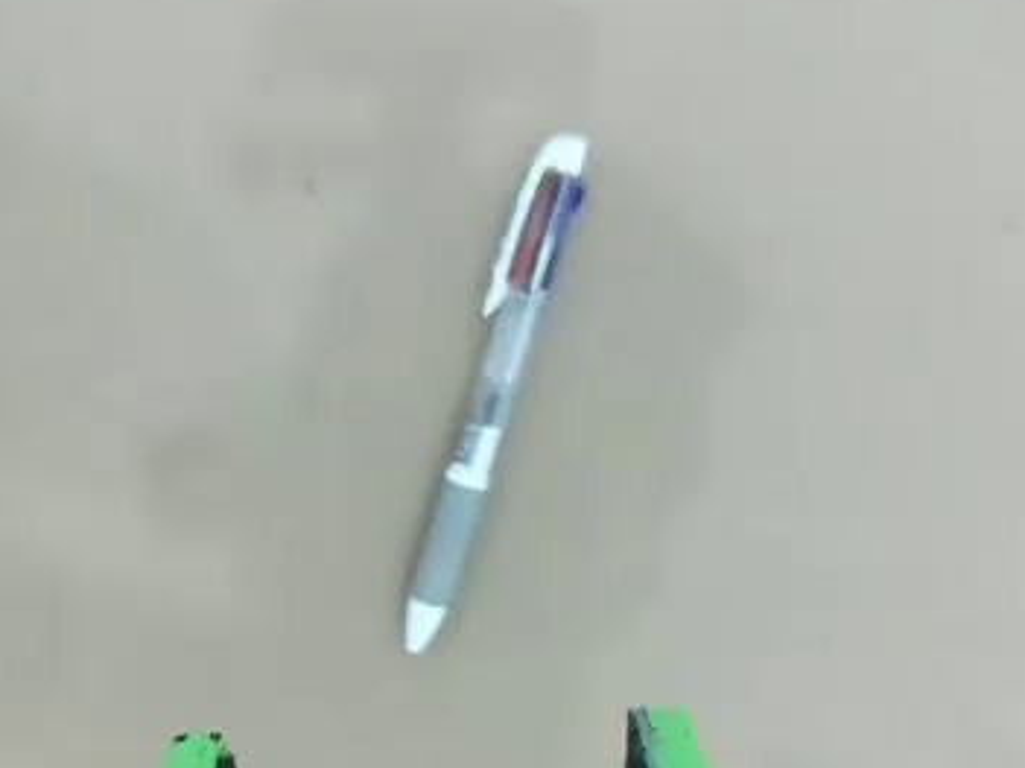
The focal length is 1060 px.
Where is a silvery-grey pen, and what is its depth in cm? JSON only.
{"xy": [550, 197], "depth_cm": 25.6}
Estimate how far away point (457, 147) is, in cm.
25.4
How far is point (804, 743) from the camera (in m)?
0.32
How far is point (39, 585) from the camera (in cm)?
28.6
